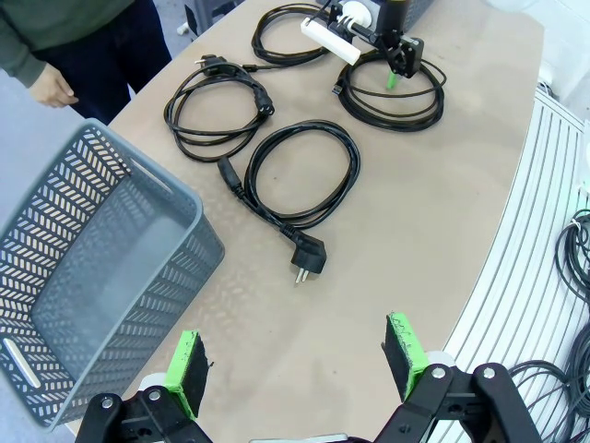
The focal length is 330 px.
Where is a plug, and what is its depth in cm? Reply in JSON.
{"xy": [310, 256], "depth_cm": 35.6}
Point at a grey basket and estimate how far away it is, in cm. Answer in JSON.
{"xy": [112, 246], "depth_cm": 40.6}
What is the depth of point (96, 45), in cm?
61.8
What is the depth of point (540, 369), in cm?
44.0
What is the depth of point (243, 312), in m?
0.375
